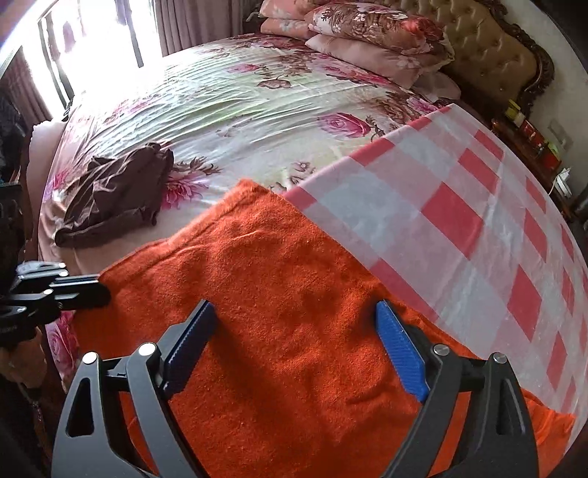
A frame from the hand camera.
the floral sheet located at [220, 110] range from camera:
0.550 m
depth to the pink-and-white checked cloth located at [459, 220]:
0.153 m
Euclidean the dark brown folded garment located at [117, 194]–the pink-and-white checked cloth located at [459, 220]:
0.544 m
point [380, 324]–point [334, 138] distance:
0.499 m
nearer of the dark brown folded garment located at [117, 194] and point [380, 324]:
point [380, 324]
depth of point [166, 362]:
0.063 m
direct distance point [200, 230]–the floral sheet located at [220, 110]:
0.582 m
depth reading for point [334, 138]:
0.500 m
